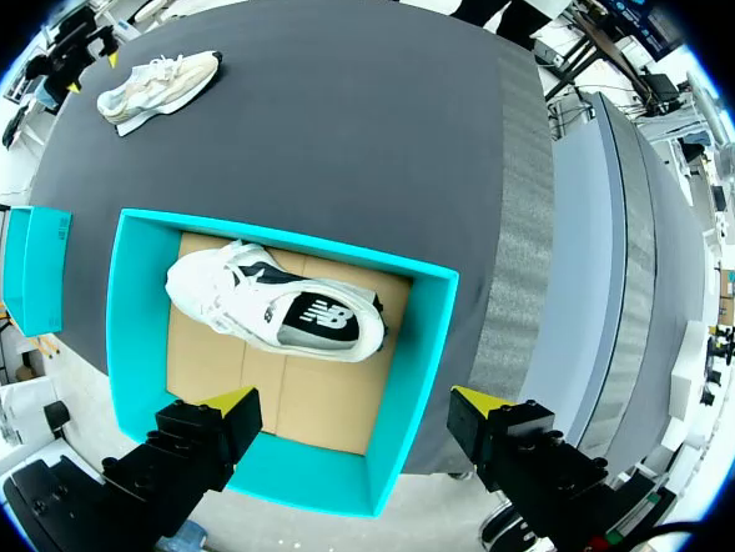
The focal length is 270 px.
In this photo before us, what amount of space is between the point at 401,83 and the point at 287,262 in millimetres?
359

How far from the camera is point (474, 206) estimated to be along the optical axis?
369mm

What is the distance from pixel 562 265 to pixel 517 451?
31.61 inches

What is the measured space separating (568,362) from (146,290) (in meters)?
0.924

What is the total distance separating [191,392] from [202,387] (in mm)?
29

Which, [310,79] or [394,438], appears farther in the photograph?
[310,79]

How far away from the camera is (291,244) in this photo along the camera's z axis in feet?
0.745

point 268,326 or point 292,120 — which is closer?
point 268,326

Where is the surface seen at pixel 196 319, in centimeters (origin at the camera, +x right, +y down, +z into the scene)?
(-20.9, 5.0, 27.2)

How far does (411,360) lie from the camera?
27.8cm

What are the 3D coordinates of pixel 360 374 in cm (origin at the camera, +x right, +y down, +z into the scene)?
(-1.0, 13.6, 35.0)

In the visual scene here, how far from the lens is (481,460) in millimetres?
74

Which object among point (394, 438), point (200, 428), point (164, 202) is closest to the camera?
point (200, 428)

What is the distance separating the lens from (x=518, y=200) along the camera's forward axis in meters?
0.378

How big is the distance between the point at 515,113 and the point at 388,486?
0.630 meters

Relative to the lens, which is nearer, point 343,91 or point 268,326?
point 268,326

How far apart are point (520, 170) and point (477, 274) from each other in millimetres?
212

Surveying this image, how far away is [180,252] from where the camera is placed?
33.2 centimetres

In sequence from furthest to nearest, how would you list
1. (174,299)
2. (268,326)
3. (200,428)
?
(174,299)
(268,326)
(200,428)

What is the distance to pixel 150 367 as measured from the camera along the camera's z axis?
0.924 feet

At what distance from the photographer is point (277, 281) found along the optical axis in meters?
0.256

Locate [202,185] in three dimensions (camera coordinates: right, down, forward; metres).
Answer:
(-0.256, -0.147, 0.340)

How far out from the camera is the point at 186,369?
1.080 ft
